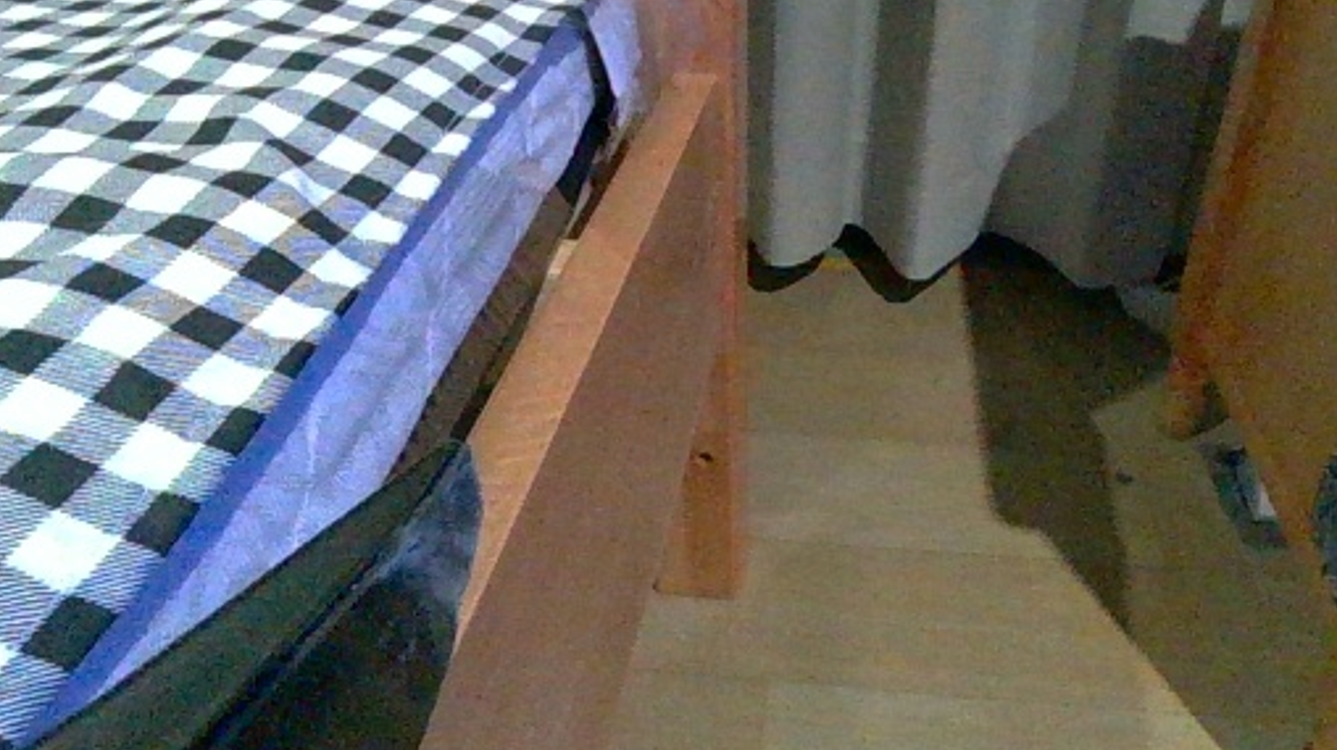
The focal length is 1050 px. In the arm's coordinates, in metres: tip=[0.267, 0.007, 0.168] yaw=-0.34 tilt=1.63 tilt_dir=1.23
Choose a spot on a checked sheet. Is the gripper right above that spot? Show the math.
Checked sheet: at (225, 69)
Going straight down, the gripper lands: below the picture
Error right in the picture ≈ -0.160 m
Error up in the picture ≈ 0.193 m
Picture right, in the arm's axes = (cos(yaw), sin(yaw)) = (cos(-0.34), sin(-0.34)) = (0.943, -0.333)
Picture up, in the arm's axes = (-sin(yaw), cos(yaw)) = (0.333, 0.943)
Move = error right · picture right + error up · picture up = -0.160 · (0.943, -0.333) + 0.193 · (0.333, 0.943) = (-0.087, 0.235) m
Target = tip + move = (0.267, 0.007) + (-0.087, 0.235) = (0.180, 0.242) m
Distance to move = √((-0.087)² + 0.235²) = 0.251 m
Lined up (within 0.02 m)? 0.251 ≥ 0.02, so no
